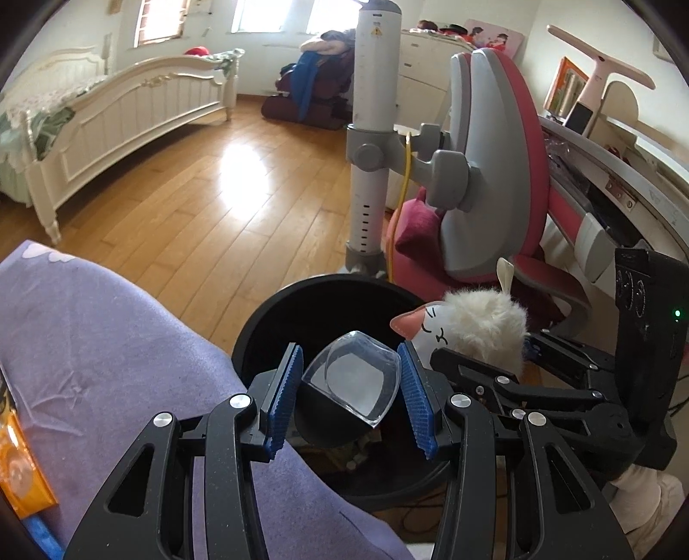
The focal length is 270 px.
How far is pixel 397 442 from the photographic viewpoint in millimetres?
427

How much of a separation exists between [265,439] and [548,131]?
0.45 meters

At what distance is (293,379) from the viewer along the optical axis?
0.345ft

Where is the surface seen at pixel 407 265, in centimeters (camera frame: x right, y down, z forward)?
(11.8, -4.3, 49.5)

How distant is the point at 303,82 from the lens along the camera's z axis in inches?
68.15

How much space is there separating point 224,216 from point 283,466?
45.27 inches

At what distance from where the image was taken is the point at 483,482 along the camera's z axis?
46 mm

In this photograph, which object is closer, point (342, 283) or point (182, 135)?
point (342, 283)

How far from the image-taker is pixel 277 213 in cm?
114.5

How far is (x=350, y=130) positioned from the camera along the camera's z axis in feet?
1.40

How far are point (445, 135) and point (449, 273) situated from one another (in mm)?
316

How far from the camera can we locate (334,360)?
0.12 metres

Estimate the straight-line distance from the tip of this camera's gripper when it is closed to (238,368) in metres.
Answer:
0.15

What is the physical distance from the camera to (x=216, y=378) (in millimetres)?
122

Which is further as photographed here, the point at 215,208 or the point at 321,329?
the point at 215,208

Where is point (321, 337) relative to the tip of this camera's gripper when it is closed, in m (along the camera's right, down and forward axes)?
(-0.036, 0.041, 0.265)

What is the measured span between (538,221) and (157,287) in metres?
1.02

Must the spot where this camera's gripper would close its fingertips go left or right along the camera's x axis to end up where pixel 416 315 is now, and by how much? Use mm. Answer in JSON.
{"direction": "right", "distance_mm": 48}

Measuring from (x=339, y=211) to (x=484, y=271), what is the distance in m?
0.97

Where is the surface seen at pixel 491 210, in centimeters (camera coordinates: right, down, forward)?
(21.0, -11.1, 33.1)

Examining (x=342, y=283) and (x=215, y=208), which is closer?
(x=342, y=283)

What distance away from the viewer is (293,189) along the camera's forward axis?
51.55 inches

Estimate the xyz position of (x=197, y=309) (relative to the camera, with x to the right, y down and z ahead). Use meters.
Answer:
(-0.465, 0.067, 0.741)

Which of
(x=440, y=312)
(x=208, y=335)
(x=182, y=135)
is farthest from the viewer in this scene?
(x=182, y=135)

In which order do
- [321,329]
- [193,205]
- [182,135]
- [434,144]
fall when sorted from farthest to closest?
[182,135] → [193,205] → [434,144] → [321,329]

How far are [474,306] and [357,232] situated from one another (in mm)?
460

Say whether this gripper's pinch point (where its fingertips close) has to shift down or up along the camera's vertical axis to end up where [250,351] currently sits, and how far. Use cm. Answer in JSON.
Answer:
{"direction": "down", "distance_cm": 3.1}
